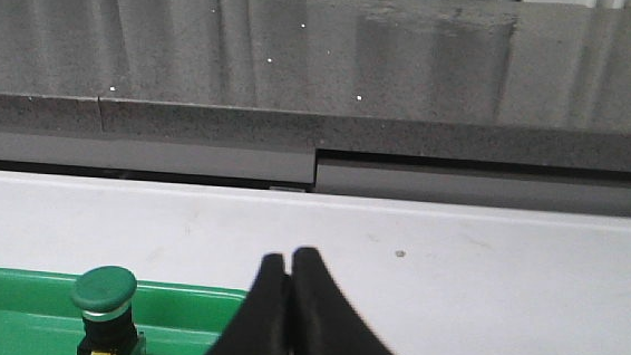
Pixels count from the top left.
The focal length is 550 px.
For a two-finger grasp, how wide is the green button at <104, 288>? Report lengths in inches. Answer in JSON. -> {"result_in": 1.4}
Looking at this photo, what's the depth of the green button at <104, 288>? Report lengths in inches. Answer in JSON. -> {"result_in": 13.1}
